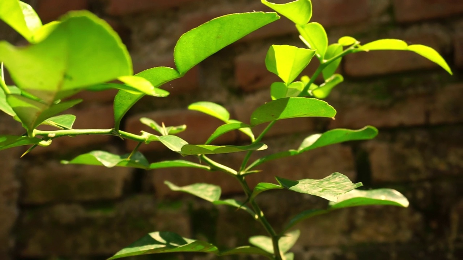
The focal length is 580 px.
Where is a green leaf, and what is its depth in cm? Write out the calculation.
Pixel: (216, 36)
Edge pixels: (173, 57), (274, 12)
Size in pixels = √((274 − 173)² + (57 − 12)²) = 111 px
Physical size ≈ 4.9 cm
Depth = focal length × physical size / size in pixels = 580 × 4.9 / 111 = 25.6 cm
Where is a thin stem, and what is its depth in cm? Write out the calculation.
Pixel: (254, 141)
Edge pixels: (238, 172), (272, 121)
Size in pixels = √((272 − 238)² + (172 − 121)²) = 61 px
Physical size ≈ 3.2 cm
Depth = focal length × physical size / size in pixels = 580 × 3.2 / 61 = 30.4 cm
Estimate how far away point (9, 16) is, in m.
0.229
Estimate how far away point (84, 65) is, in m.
0.211
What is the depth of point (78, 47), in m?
0.209
